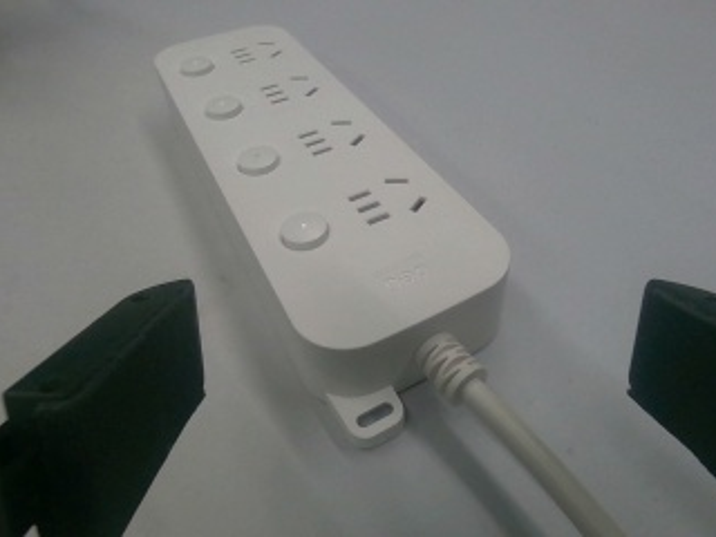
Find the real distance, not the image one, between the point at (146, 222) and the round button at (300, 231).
3.6 in
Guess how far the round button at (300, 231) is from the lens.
5.8 in
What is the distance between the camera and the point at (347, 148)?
7.0 in
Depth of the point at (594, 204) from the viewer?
7.9 in
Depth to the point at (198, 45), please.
9.5 in
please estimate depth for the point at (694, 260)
7.0 in
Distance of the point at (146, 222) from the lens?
8.0 in
